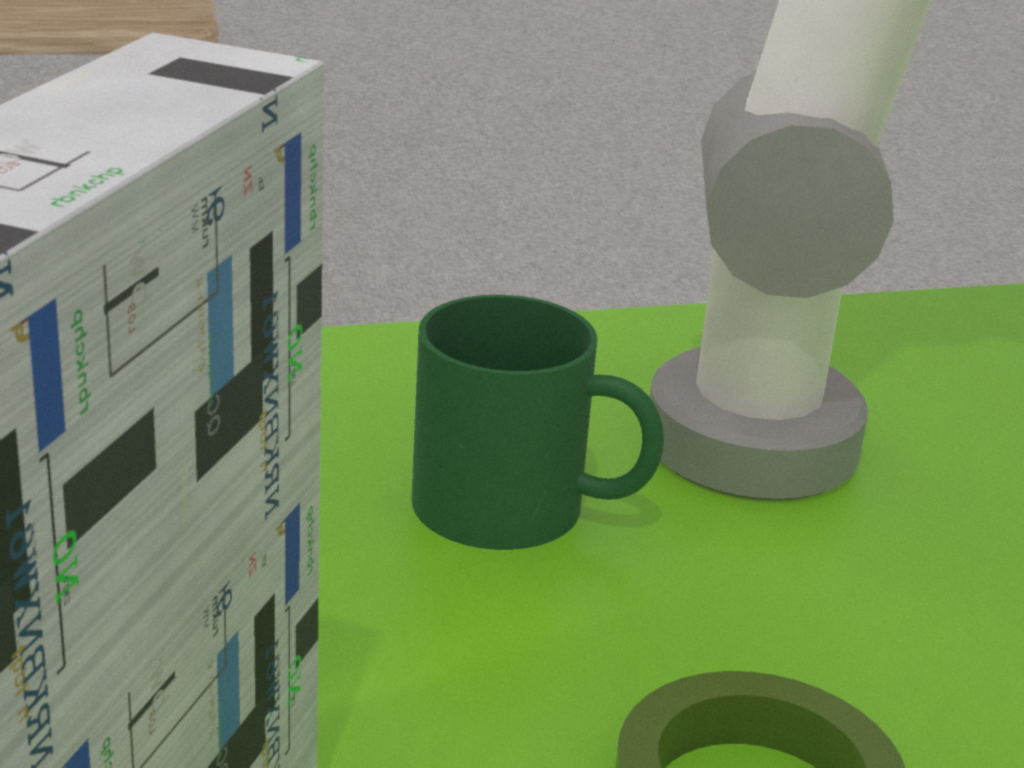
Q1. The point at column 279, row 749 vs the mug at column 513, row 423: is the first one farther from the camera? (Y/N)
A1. N

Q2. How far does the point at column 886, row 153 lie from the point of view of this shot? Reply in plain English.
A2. Depth: 323.1 centimeters.

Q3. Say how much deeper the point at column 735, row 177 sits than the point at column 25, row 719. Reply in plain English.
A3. Around 34.7 centimeters deeper.

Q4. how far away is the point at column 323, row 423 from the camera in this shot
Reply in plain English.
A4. Depth: 83.8 centimeters.

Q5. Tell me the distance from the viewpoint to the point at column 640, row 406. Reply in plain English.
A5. Around 72.7 centimeters.

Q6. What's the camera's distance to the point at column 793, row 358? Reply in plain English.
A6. Roughly 78.4 centimeters.

